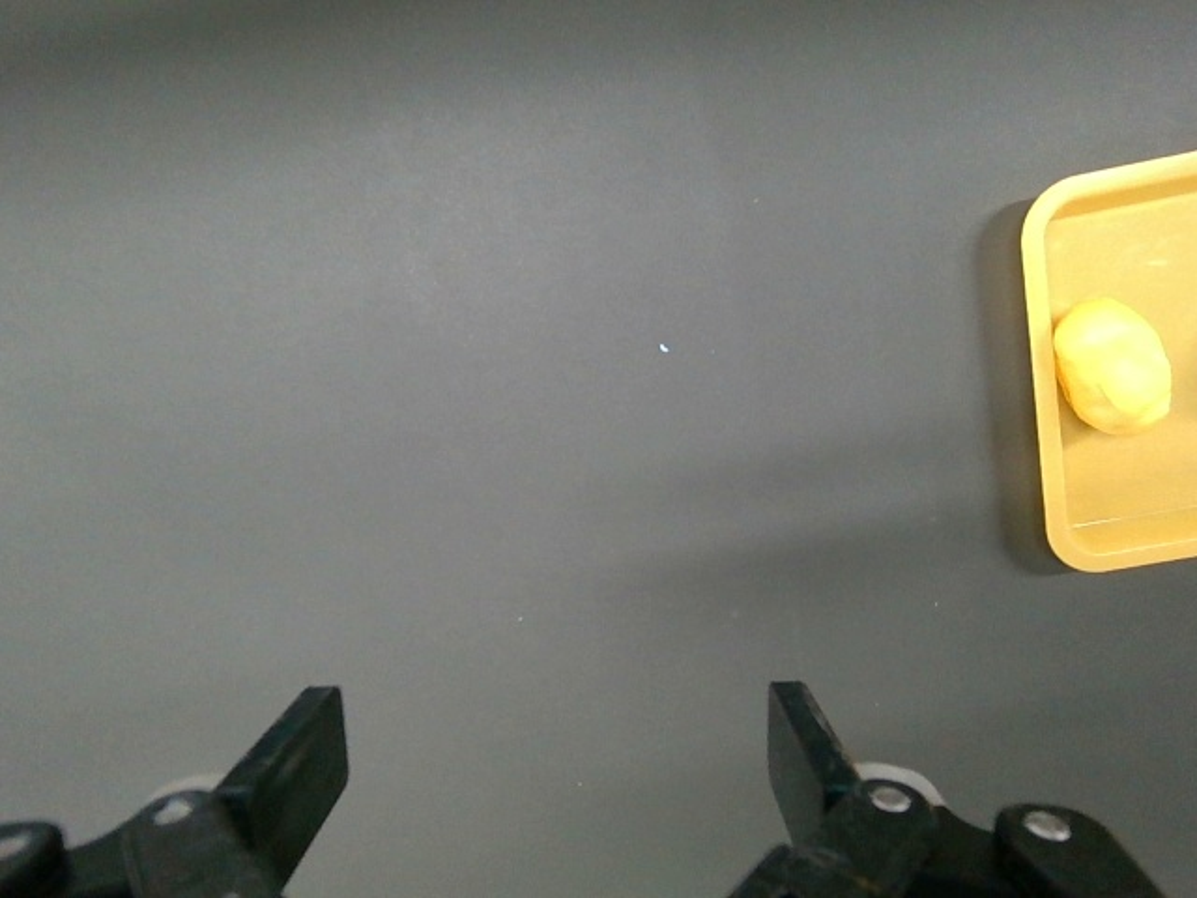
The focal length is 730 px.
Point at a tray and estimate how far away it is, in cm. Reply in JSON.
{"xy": [1111, 232], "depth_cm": 47.3}
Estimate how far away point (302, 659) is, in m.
0.552
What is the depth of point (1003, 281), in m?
0.485
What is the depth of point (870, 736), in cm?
54.9
